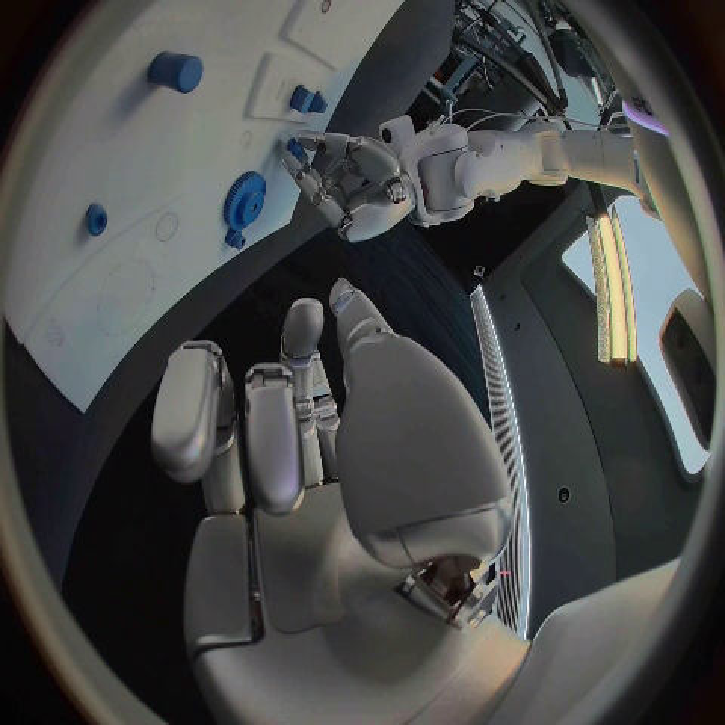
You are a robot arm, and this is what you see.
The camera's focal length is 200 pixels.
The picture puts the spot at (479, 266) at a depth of 271cm.
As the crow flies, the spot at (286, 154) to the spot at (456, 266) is 321cm.
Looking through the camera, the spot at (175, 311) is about 19cm away.
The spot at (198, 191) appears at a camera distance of 13cm.
